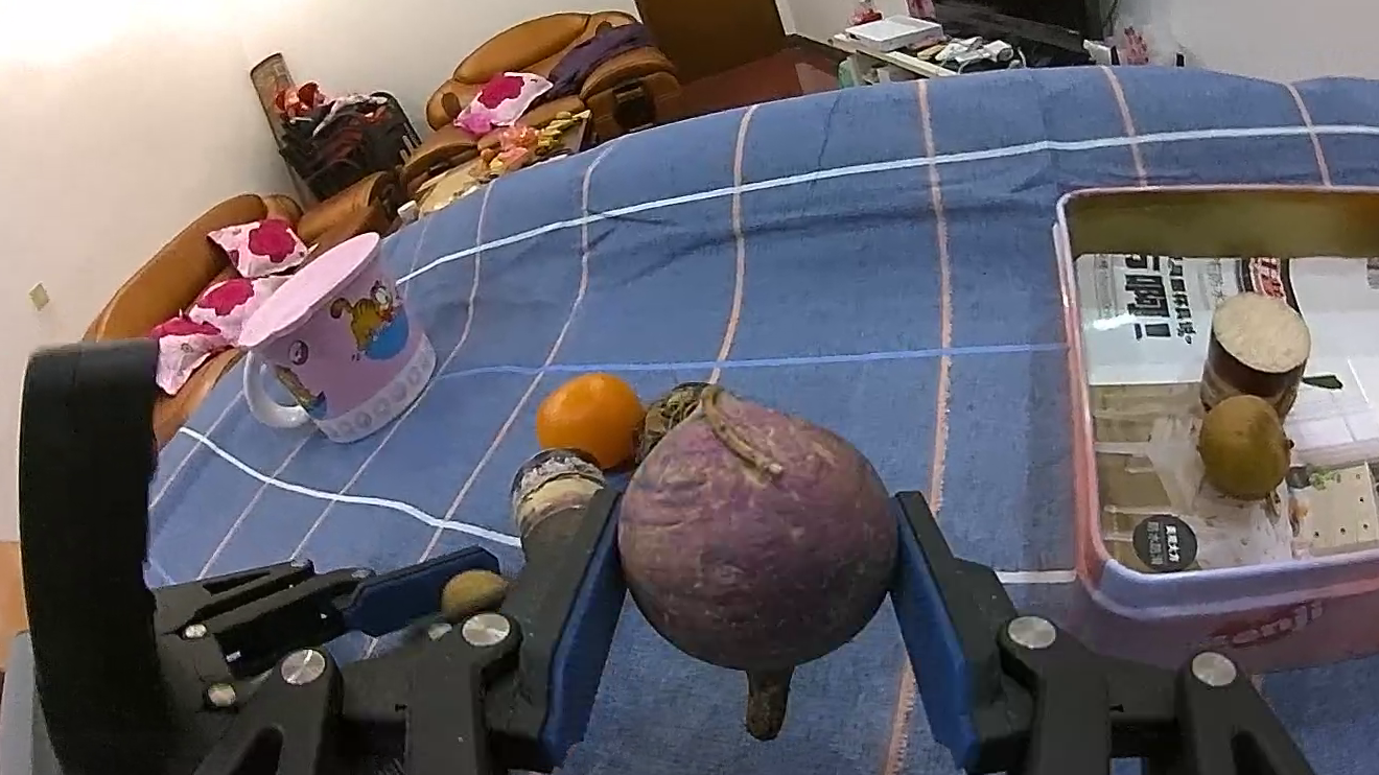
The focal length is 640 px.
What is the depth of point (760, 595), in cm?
8.5
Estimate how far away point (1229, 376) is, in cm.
14.5
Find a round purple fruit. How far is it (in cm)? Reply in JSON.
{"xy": [758, 546], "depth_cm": 8.6}
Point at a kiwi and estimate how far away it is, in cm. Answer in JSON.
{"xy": [1242, 447], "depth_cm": 12.8}
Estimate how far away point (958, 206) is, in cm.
24.8
